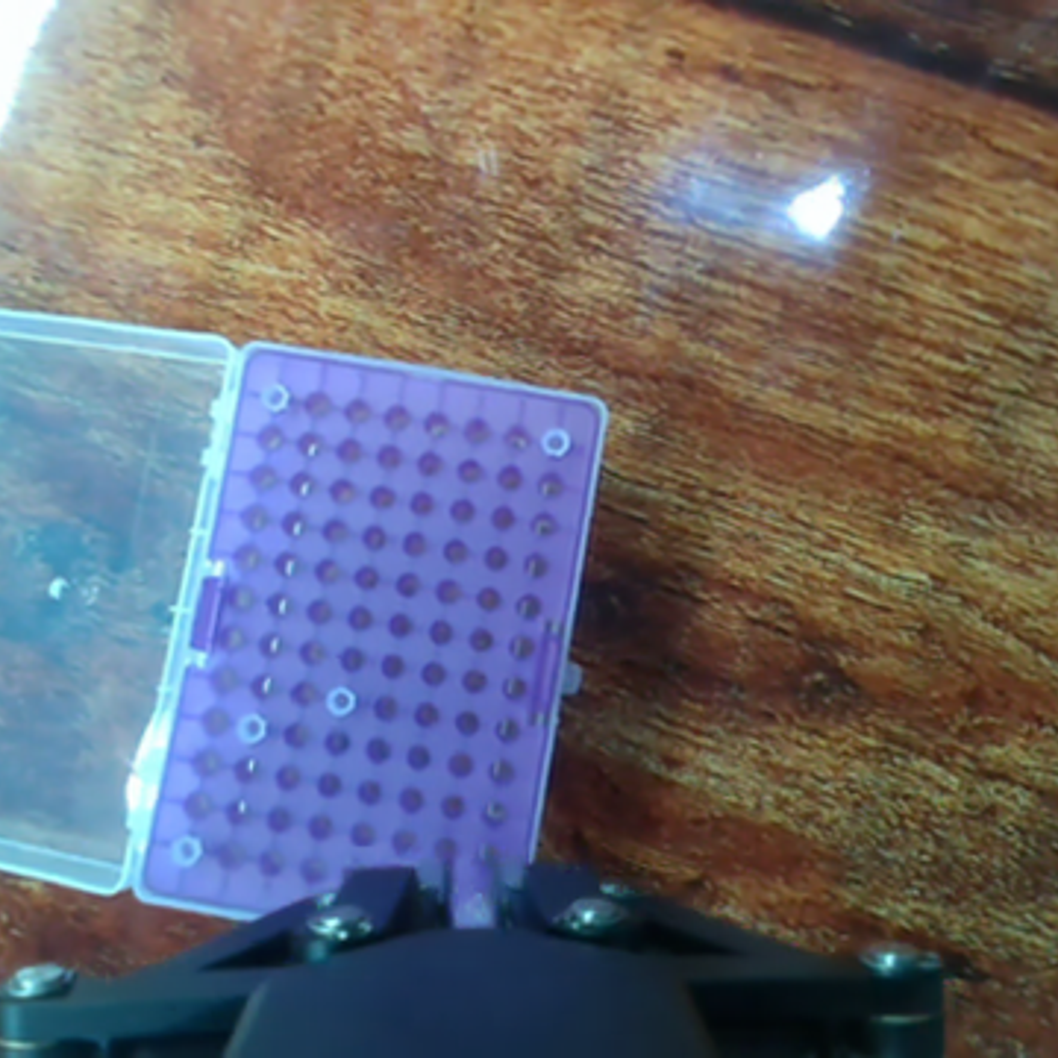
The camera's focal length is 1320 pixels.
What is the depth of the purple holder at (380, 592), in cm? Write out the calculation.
True span: about 8.1 cm
Edge pixels: (187, 619), (561, 680)
Apparent span = sqrt((561 - 187)^2 + (680 - 619)^2) = 379 px
Depth = focal length * true span / apparent span = 1320 * 8.1 / 379 = 28.2 cm
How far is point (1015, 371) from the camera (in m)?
0.331
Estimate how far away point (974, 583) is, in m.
0.326
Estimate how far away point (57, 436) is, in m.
0.335
